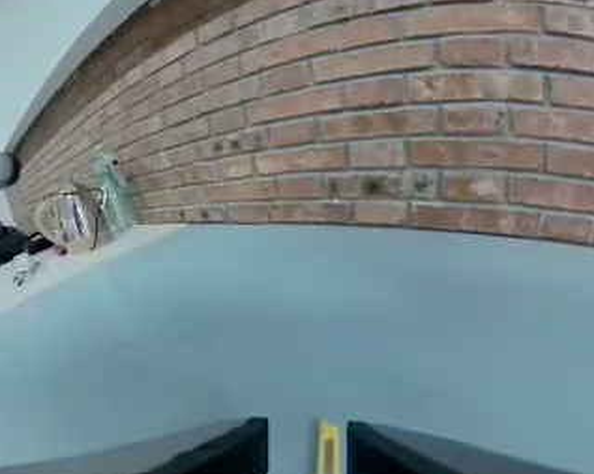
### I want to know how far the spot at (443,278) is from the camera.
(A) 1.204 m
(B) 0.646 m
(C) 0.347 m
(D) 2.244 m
C

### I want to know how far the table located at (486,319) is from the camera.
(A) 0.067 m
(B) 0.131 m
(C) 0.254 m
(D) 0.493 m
C

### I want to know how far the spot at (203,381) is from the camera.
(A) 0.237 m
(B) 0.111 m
A

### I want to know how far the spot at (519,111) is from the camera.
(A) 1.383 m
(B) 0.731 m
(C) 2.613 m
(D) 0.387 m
D

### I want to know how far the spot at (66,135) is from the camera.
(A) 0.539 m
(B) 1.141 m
B

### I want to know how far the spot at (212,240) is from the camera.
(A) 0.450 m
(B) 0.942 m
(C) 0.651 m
C

